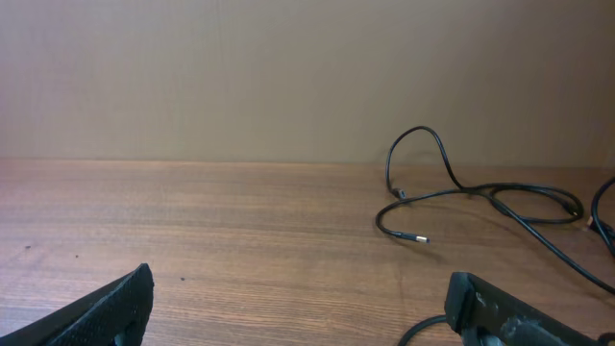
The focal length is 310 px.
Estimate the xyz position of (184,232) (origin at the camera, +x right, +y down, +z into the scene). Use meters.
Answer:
(-0.169, 0.084, 0.438)

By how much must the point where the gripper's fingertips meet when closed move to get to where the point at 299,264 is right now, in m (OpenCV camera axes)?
(-0.006, 0.075, 0.277)

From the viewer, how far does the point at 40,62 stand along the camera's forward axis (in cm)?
61.0

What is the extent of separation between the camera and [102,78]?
0.611 metres

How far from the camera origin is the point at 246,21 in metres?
0.539

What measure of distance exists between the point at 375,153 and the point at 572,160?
367 mm

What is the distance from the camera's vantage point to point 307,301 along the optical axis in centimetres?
32.2

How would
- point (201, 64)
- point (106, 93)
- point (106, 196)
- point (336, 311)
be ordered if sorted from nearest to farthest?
1. point (336, 311)
2. point (106, 196)
3. point (201, 64)
4. point (106, 93)

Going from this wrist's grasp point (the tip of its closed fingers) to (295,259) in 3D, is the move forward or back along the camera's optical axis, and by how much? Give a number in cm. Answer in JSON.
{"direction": "forward", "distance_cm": 28.4}

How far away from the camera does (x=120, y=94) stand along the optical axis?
2.041ft

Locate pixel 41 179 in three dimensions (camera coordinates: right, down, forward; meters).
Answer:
(-0.518, 0.014, 0.608)

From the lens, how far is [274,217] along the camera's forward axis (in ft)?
1.519

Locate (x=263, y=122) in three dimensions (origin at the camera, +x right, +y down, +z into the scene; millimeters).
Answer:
(-80, -98, 617)

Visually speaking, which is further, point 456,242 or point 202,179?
point 202,179

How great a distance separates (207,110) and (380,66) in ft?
1.114

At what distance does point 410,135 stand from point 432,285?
0.332m

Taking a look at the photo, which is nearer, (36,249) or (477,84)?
(36,249)

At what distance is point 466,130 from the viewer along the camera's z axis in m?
0.580

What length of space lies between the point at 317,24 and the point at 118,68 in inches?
15.45

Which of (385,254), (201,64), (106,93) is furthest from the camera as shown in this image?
(106,93)

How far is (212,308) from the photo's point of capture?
0.316 m

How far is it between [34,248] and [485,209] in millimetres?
638

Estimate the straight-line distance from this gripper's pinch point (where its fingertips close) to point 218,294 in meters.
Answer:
0.272

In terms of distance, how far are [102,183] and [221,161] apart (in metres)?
0.224

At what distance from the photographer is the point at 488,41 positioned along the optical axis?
511mm

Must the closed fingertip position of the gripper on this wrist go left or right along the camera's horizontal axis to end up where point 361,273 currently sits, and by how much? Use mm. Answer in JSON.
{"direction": "right", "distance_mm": 66}

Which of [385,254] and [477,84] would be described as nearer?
[385,254]
